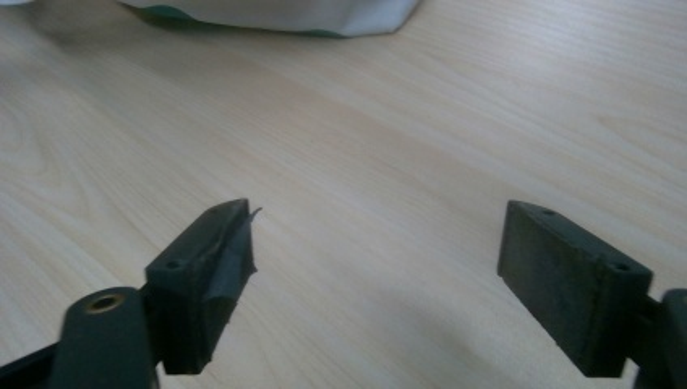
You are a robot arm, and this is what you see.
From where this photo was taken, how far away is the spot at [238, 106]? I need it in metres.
approx. 0.205 m
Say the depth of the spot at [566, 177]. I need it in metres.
approx. 0.156 m
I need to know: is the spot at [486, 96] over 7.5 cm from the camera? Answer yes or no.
yes
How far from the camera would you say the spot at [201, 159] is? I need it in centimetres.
approx. 18.7 cm
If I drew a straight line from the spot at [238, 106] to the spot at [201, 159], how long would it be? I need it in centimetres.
approx. 4.0 cm
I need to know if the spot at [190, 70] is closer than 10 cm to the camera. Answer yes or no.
no
